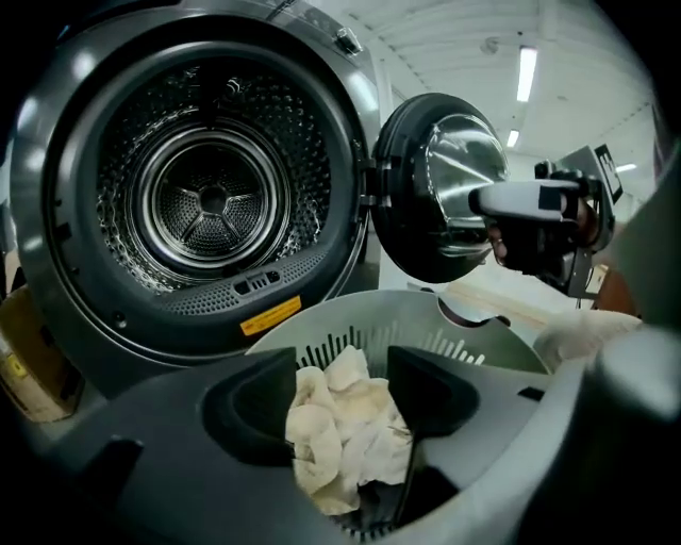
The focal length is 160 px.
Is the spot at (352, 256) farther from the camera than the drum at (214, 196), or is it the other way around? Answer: the drum at (214, 196)
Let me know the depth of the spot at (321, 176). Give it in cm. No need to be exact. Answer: 44 cm
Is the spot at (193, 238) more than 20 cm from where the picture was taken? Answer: yes
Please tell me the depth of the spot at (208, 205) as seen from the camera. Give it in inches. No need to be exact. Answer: 17 in
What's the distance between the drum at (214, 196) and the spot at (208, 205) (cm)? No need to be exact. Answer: 4 cm
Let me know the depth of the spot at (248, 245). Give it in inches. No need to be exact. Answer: 23 in
